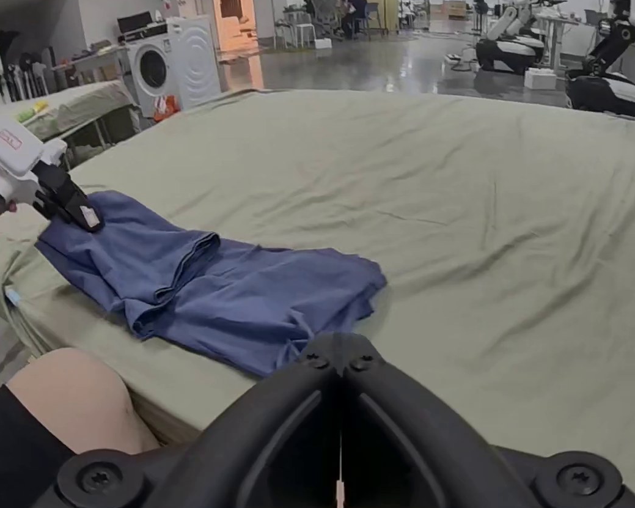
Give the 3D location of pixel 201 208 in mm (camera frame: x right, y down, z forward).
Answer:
(-209, -77, 600)

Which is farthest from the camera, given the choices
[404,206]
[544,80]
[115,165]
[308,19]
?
[308,19]

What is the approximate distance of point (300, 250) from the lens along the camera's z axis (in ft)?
1.536

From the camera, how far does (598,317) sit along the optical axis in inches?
12.52

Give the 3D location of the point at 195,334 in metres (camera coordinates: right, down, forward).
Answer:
(-0.136, 0.093, 0.373)

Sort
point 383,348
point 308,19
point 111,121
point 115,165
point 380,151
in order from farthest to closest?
point 308,19 → point 111,121 → point 115,165 → point 380,151 → point 383,348

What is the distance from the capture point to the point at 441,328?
0.354 m

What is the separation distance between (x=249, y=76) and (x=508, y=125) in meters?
4.219

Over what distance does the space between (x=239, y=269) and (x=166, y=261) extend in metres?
0.097

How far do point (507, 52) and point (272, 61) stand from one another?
12.003ft

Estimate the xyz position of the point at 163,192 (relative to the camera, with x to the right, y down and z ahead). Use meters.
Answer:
(-0.317, -0.117, 0.665)

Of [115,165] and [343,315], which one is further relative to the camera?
[115,165]

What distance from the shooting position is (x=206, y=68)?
2.808 meters

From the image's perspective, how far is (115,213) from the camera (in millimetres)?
430

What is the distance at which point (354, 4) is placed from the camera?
5.909 meters

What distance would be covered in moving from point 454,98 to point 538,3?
11.018ft

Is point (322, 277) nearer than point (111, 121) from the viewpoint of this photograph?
Yes

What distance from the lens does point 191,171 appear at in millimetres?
734

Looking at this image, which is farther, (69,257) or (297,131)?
(297,131)

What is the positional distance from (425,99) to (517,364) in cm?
96.3

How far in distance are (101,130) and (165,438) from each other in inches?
82.91

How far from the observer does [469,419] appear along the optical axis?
0.273m

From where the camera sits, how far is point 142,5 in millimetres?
5883
